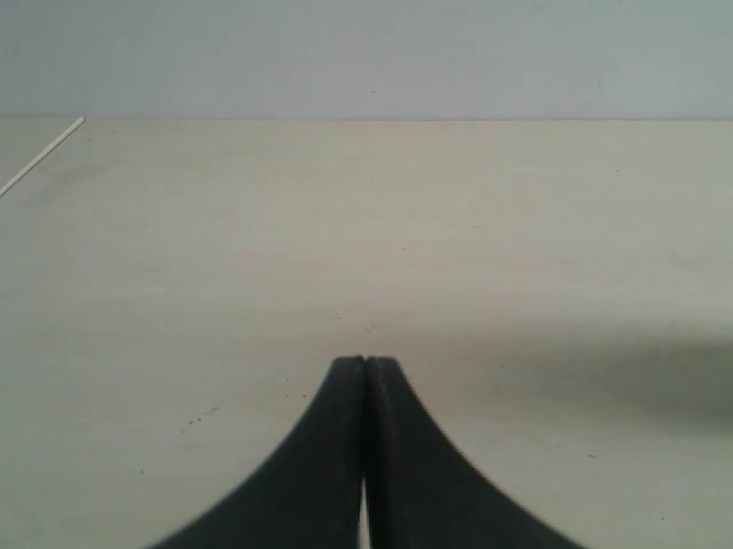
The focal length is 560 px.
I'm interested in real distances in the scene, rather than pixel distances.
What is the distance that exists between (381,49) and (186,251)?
12.37 inches

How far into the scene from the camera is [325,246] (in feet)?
1.497

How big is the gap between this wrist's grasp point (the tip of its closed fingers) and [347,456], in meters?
0.041

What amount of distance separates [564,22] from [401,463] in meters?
0.609

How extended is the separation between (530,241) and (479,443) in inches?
7.93

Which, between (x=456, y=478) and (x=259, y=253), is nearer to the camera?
(x=456, y=478)

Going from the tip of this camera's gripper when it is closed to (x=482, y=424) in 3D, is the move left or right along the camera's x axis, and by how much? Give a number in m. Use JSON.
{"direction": "right", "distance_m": 0.064}

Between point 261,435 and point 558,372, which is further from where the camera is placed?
point 558,372

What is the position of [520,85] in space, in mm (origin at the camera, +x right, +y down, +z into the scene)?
(174, -183, 631)

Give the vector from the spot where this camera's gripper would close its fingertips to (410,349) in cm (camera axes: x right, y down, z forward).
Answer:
(2.8, 3.3, 24.1)

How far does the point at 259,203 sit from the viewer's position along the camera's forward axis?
1.681 ft

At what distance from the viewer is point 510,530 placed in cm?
6.2

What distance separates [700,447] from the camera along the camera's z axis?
301mm

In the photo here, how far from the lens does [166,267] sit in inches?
17.17

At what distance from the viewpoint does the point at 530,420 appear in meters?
0.316

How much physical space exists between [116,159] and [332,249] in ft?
0.928

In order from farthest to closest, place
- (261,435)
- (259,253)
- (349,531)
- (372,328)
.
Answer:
1. (259,253)
2. (372,328)
3. (261,435)
4. (349,531)

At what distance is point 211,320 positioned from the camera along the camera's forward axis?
385mm

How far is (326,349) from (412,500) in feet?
0.976

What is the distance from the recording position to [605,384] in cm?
33.6

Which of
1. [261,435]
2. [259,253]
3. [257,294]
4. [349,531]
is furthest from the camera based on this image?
[259,253]

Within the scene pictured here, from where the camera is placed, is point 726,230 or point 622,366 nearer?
point 622,366

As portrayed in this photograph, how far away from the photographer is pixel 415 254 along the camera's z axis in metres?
0.445

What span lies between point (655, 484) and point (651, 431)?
0.032m

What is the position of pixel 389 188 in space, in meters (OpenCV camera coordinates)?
(0.024, -0.058, 0.533)

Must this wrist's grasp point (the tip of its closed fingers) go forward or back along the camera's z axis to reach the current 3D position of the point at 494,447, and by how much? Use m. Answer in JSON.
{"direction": "forward", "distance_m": 0.183}

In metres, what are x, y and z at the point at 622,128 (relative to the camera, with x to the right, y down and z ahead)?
(0.285, -0.133, 0.629)
